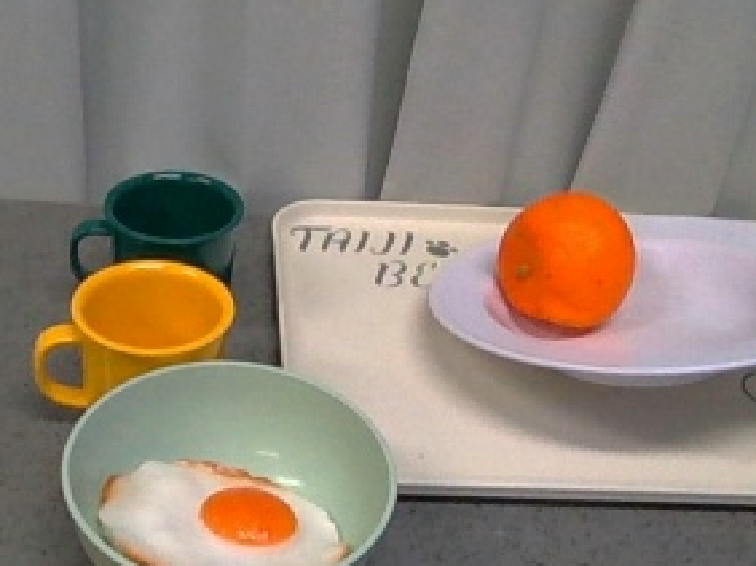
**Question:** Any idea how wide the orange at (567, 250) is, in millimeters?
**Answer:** Around 70 millimeters, I'd say.

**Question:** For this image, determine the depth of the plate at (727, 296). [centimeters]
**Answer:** The camera is 61.7 centimeters from the plate at (727, 296).

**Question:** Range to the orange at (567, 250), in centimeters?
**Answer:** 55.1 centimeters or so.

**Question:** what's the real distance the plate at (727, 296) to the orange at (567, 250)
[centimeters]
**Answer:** 13.4 centimeters or so.

